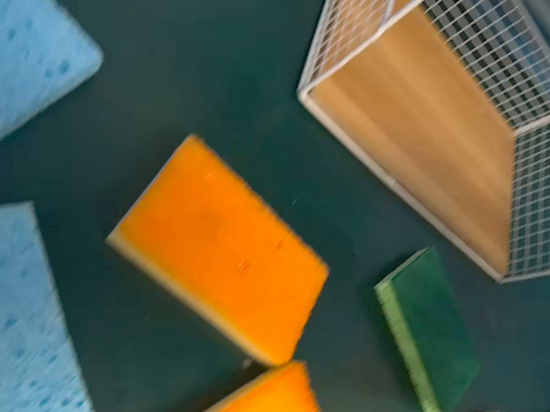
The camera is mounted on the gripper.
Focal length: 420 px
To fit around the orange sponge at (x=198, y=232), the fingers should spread 70 mm.
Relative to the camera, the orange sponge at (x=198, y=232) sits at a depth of 219 mm.
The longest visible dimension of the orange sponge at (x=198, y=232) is 114 mm.
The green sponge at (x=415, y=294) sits 325 mm from the camera.
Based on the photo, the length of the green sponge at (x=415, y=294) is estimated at 118 mm.
